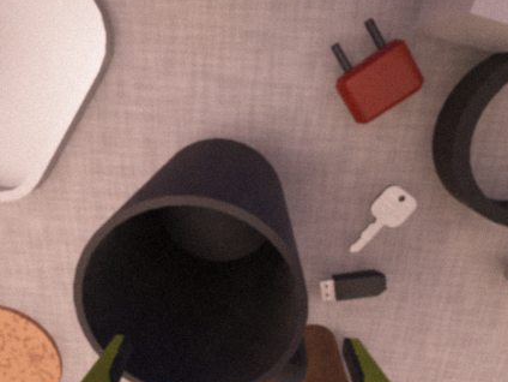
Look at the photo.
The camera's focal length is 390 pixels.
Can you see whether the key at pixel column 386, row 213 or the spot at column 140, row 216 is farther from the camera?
The key at pixel column 386, row 213.
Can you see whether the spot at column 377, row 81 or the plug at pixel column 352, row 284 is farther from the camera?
The plug at pixel column 352, row 284.
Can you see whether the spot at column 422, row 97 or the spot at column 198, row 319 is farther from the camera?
The spot at column 422, row 97.
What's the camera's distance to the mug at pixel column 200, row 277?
Approx. 218 millimetres.
